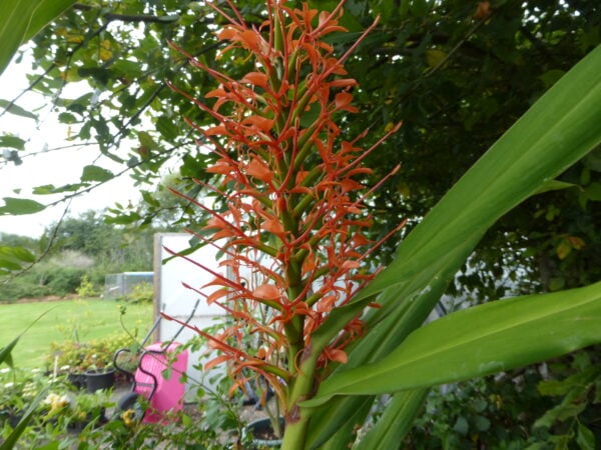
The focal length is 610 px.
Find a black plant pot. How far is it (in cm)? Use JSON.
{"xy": [89, 420], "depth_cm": 373.1}
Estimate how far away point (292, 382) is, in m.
1.78
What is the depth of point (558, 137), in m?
1.67
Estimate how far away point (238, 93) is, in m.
1.83
